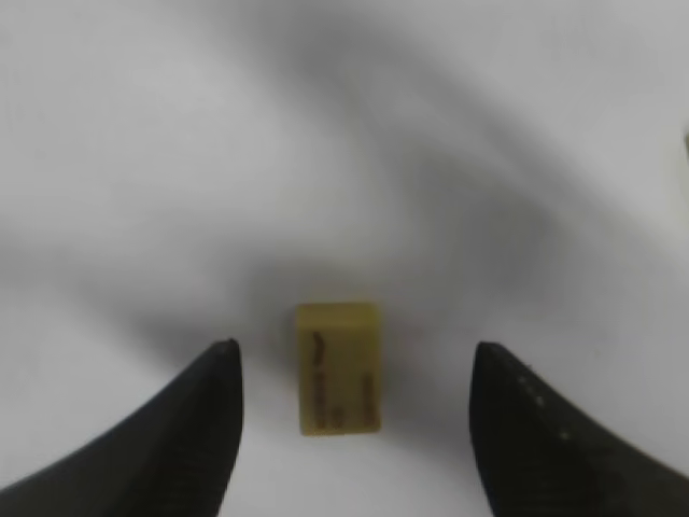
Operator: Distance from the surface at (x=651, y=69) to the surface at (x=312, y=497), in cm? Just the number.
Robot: 14.8
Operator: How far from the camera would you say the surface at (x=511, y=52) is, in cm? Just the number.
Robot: 12.7
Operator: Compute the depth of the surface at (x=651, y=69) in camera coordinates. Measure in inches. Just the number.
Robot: 5.1
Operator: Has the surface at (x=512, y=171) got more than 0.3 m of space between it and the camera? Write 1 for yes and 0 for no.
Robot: 0
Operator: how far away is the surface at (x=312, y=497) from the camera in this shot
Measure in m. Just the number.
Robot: 0.160
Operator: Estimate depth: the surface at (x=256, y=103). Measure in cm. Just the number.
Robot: 12.7
